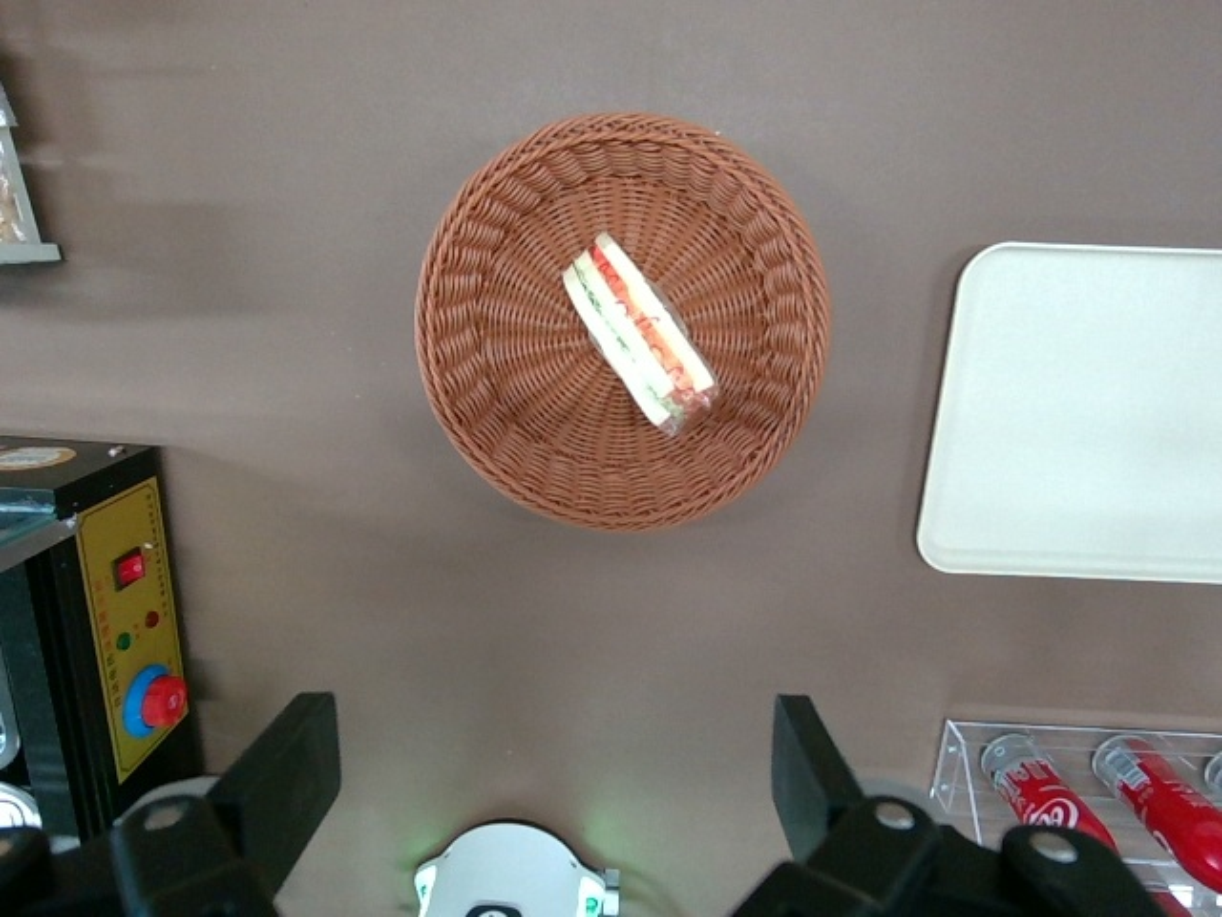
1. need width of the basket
29.1 cm
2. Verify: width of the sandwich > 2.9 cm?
yes
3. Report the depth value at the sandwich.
47.7 cm
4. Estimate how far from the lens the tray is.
58.0 cm
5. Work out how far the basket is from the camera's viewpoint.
58.0 cm
